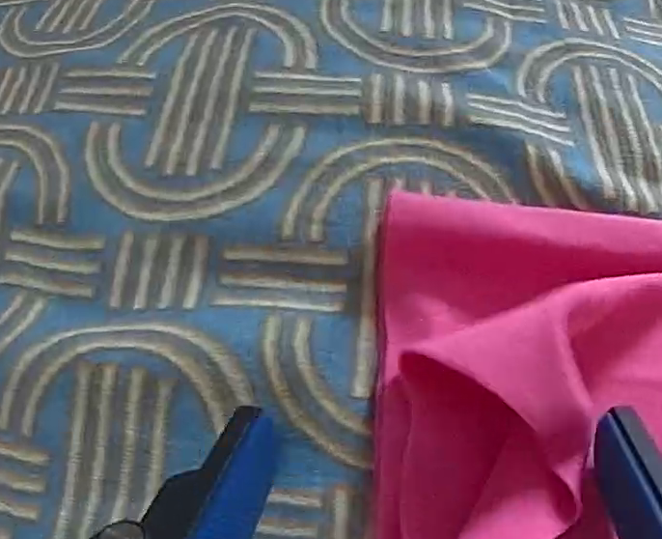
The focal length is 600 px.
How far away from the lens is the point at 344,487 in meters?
0.109

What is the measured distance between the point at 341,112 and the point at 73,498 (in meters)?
0.113

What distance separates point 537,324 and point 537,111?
0.236 feet

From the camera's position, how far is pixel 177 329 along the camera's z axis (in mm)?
126

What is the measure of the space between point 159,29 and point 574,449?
163mm

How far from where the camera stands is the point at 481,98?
156mm

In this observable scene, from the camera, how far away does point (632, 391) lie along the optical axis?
111 mm

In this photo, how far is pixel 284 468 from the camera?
0.112 metres

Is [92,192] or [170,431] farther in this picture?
[92,192]

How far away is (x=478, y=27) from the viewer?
17.1 centimetres

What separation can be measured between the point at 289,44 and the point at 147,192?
6.1cm

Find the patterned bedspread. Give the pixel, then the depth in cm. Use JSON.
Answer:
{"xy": [169, 66], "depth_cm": 16.3}

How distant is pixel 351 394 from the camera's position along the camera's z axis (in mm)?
118

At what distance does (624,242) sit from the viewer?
0.413 feet

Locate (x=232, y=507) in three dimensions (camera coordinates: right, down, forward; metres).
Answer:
(-0.018, 0.039, 0.093)

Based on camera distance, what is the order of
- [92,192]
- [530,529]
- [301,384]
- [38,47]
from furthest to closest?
[38,47] → [92,192] → [301,384] → [530,529]

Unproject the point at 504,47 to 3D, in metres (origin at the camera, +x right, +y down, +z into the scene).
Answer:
(0.051, -0.068, 0.167)

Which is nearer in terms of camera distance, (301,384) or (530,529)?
(530,529)
